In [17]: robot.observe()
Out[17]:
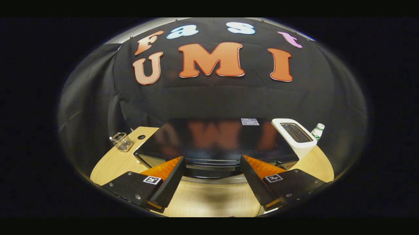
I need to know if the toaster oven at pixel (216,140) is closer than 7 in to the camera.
Nope
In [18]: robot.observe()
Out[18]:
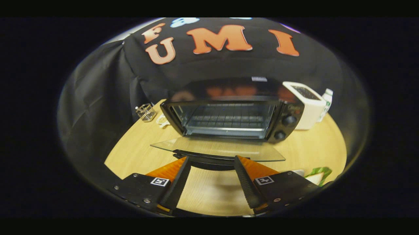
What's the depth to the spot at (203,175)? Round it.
Around 11 in
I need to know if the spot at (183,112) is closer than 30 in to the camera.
Yep
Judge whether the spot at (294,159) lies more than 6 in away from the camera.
Yep
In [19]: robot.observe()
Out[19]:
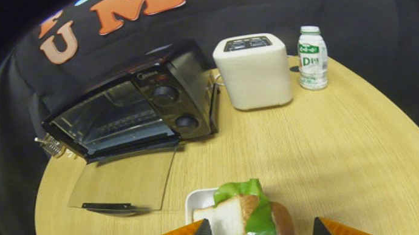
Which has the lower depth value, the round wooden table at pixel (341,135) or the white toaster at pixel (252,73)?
The round wooden table
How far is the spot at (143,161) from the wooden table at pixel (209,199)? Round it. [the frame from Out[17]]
Around 8 in
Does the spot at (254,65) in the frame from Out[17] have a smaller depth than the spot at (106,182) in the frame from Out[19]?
Nope
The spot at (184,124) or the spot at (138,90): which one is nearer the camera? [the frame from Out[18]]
The spot at (184,124)
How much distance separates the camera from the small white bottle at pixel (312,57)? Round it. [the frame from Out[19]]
Around 13 in
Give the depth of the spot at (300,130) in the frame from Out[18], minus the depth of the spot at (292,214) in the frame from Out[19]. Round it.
3 in
